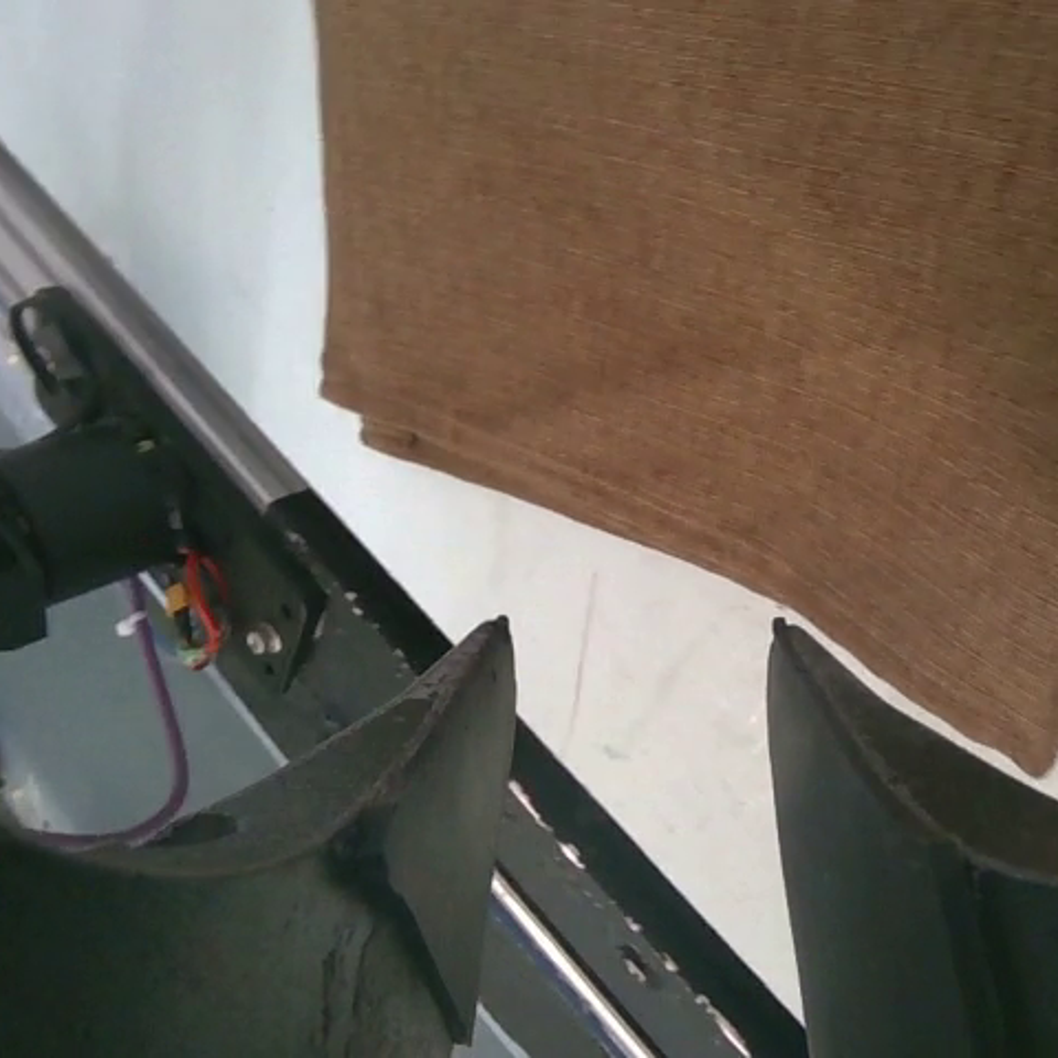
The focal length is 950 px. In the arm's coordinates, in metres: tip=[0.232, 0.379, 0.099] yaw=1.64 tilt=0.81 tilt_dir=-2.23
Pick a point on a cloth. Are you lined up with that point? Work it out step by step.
Cloth: pixel (807, 274)
Where the gripper would land, going straight down: (860, 499)
Offset right in the image ≈ -0.016 m
Offset up in the image ≈ 0.046 m
Image right, in the arm's axes = (cos(yaw), sin(yaw)) = (cos(1.64), sin(1.64)) = (-0.069, 0.998)
Image up, in the arm's axes = (-sin(yaw), cos(yaw)) = (-0.998, -0.069)
Move = offset right · image right + offset up · image up = -0.016 · (-0.069, 0.998) + 0.046 · (-0.998, -0.069) = (-0.045, -0.019) m
New position = tip + move = (0.232, 0.379) + (-0.045, -0.019) = (0.187, 0.360) m
Length of the move = √((-0.045)² + (-0.019)²) = 0.049 m
Lined up (within 0.02 m)? 0.049 ≥ 0.02, so no
